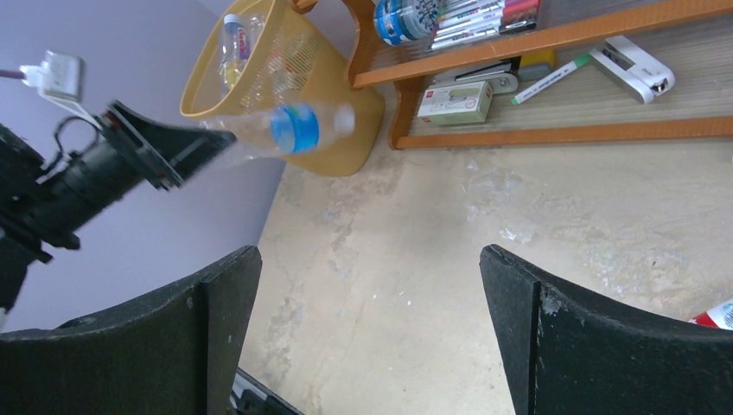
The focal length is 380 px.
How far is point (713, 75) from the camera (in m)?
0.415
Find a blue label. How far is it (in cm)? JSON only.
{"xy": [294, 130], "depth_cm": 47.7}
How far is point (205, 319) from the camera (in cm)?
10.1
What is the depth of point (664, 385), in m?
0.058
